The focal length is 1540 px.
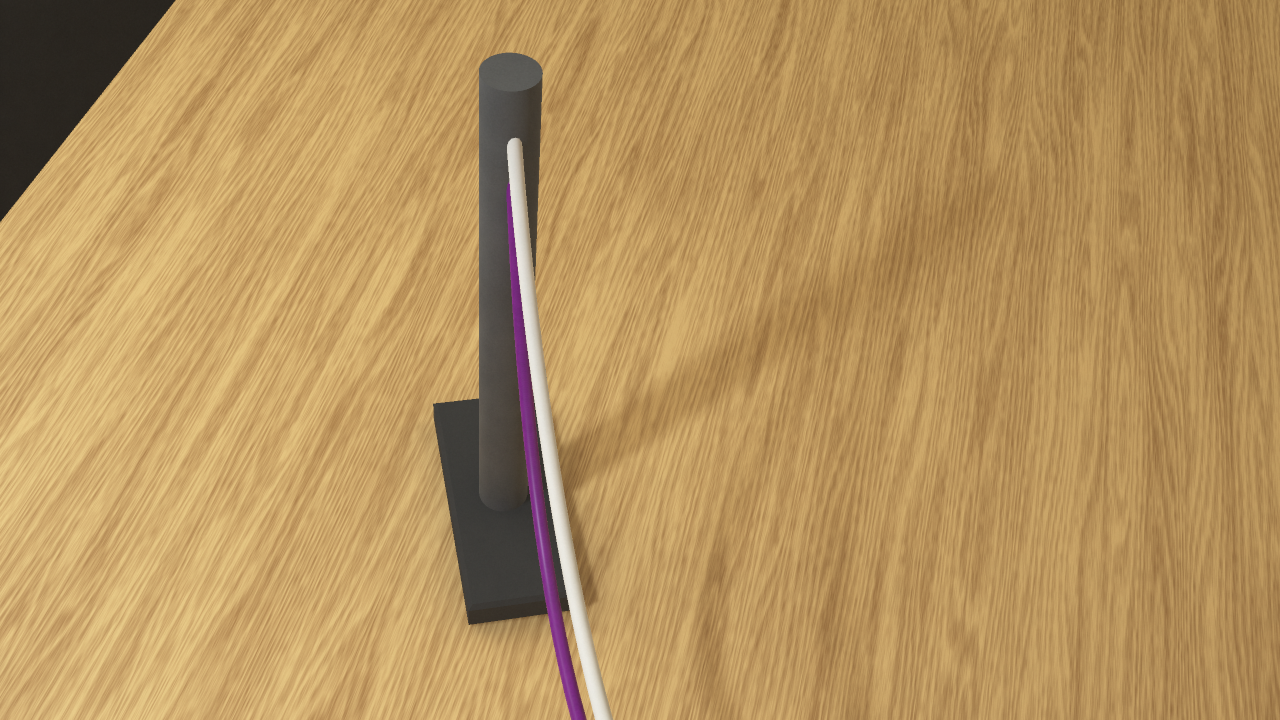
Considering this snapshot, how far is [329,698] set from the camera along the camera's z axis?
66.1 centimetres

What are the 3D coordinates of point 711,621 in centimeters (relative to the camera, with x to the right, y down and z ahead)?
(3.3, 11.9, 70.2)

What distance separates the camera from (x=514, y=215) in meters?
0.56

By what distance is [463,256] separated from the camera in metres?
0.85

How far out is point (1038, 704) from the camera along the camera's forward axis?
0.69m

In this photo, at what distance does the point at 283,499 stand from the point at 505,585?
121 mm

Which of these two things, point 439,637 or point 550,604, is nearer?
point 550,604

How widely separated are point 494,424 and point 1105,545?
0.31m

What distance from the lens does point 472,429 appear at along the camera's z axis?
2.455 ft

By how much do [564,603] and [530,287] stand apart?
18.9 cm

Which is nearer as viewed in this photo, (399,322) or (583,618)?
(583,618)

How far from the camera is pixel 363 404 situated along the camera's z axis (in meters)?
0.77

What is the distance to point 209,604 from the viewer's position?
688mm

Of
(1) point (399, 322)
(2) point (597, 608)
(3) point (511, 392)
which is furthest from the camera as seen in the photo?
(1) point (399, 322)

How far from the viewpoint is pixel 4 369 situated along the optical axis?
77.1 centimetres

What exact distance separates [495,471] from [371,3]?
43.4 cm

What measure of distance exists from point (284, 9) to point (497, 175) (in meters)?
0.49

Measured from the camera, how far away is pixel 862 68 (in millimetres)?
998

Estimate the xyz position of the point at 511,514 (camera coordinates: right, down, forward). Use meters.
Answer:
(-0.060, 0.072, 0.716)

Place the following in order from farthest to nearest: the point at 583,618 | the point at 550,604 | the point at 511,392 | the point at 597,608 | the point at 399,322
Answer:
1. the point at 399,322
2. the point at 597,608
3. the point at 511,392
4. the point at 550,604
5. the point at 583,618

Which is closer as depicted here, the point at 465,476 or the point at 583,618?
the point at 583,618

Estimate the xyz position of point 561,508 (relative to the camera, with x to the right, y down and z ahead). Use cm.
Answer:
(-2.8, 5.2, 54.4)

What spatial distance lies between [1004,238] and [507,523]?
360 mm
